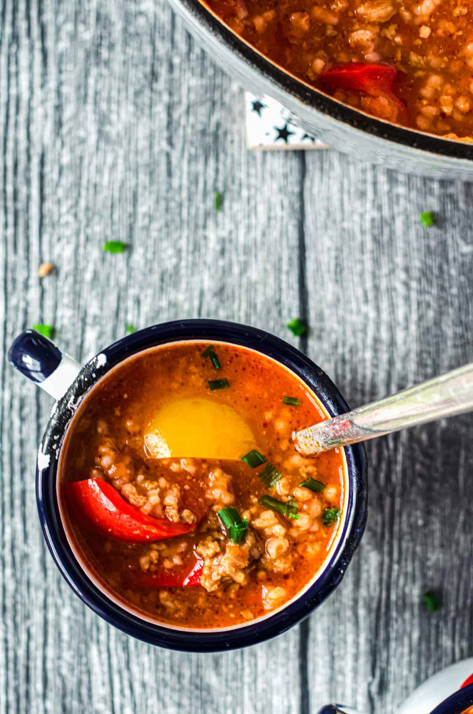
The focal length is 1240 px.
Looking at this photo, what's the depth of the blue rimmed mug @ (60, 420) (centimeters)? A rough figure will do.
33 cm
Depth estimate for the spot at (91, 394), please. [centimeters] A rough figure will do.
33 cm
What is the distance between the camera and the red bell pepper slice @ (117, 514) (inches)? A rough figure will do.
13 in
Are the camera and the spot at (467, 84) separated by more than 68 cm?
No
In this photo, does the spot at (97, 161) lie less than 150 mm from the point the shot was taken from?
No
